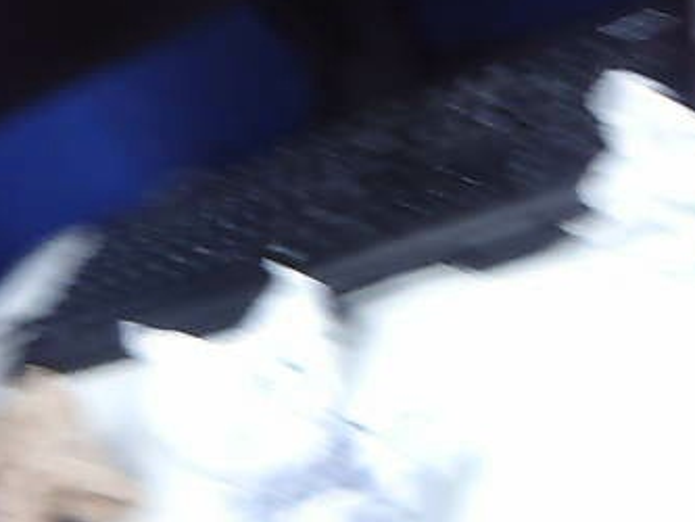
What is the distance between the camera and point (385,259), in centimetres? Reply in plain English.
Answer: The distance between the lens and point (385,259) is 45 cm.
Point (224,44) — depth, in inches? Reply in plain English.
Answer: Point (224,44) appears at a camera distance of 28 in.
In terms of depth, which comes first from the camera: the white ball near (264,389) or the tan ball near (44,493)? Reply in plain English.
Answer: The white ball near (264,389) and the tan ball near (44,493) differ in depth, and the closer of them is the white ball.
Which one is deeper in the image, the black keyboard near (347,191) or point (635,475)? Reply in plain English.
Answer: Checking point (635,475) against the black keyboard near (347,191), the farther from the camera turns out to be the black keyboard near (347,191).
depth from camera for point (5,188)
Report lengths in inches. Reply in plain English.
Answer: Point (5,188) sits 34 in from the camera.
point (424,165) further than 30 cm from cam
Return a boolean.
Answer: True
